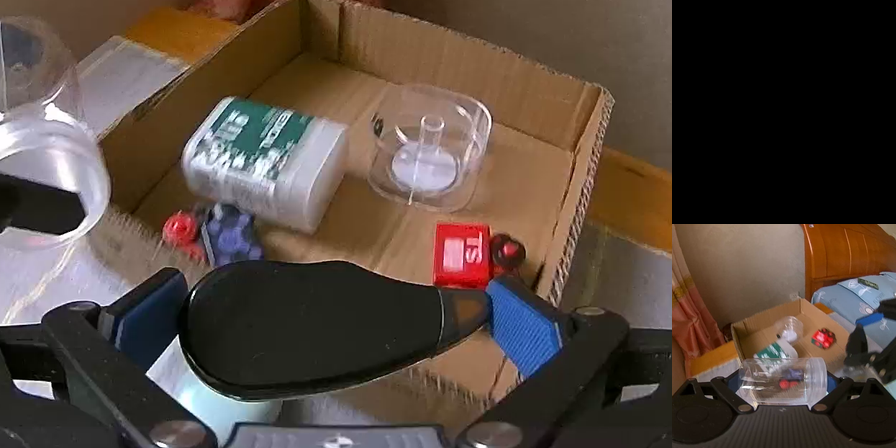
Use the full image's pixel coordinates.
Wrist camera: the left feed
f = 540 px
What's the camera's distance to the small blue-and-red toy near [219, 230]? Round it.
Answer: 12 in.
What's the camera's distance to the green-and-white bottle near [262, 158]? Round it.
Answer: 12 in.
What's the camera's distance to the red toy car near [463, 256]? Round it.
Answer: 11 in.
how far away is the red toy car near [463, 256] from the small blue-and-red toy near [219, 230]
Round it.
Answer: 5 in.
Estimate the actual length of the green-and-white bottle near [262, 158]. Round it.
Answer: 4 in.
Wider than 1 in? I mean the green-and-white bottle near [262, 158].
Answer: Yes.
